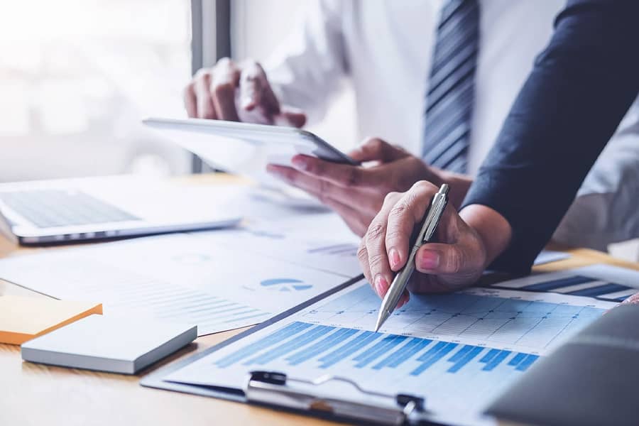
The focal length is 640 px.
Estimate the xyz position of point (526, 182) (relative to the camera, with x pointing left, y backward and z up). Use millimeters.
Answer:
(-224, -693, 33)

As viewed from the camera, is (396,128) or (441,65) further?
(396,128)

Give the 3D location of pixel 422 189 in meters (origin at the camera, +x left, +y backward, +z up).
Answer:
(-0.09, -0.58, 0.02)

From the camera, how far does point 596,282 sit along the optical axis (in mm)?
649

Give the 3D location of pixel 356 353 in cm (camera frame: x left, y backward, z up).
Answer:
(-2, -43, -9)

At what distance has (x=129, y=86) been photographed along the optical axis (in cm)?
200

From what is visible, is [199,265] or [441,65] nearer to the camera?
[199,265]

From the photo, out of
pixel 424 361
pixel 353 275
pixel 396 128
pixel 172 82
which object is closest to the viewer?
pixel 424 361

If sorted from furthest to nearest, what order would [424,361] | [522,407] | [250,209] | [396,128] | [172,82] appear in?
[172,82] > [396,128] > [250,209] > [424,361] > [522,407]

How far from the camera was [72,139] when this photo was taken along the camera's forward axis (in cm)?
220

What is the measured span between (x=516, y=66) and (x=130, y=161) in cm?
157

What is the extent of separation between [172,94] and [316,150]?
135 centimetres

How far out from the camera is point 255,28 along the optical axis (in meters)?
2.03

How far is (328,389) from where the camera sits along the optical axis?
0.37 metres

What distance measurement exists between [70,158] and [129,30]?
1.78 feet

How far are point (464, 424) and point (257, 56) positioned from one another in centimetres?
184

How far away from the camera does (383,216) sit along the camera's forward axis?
1.86 feet

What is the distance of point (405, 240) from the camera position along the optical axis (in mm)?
521

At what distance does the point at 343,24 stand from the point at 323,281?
995 mm

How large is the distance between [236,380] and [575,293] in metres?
0.35

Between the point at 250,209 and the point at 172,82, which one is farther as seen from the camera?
the point at 172,82

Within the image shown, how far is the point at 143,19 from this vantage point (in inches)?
77.7

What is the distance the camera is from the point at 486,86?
121 cm
